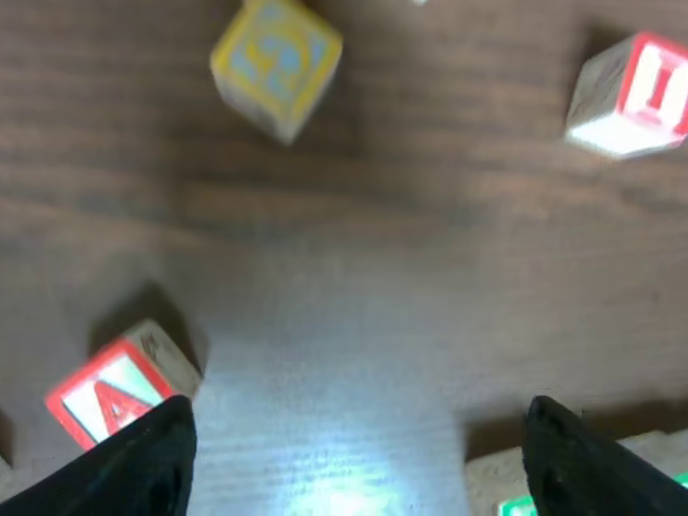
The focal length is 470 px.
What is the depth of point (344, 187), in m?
0.175
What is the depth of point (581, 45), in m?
0.189
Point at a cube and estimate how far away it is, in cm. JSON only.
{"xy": [141, 371], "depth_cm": 13.6}
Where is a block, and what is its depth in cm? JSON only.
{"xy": [277, 50], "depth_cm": 13.9}
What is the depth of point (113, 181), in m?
0.162
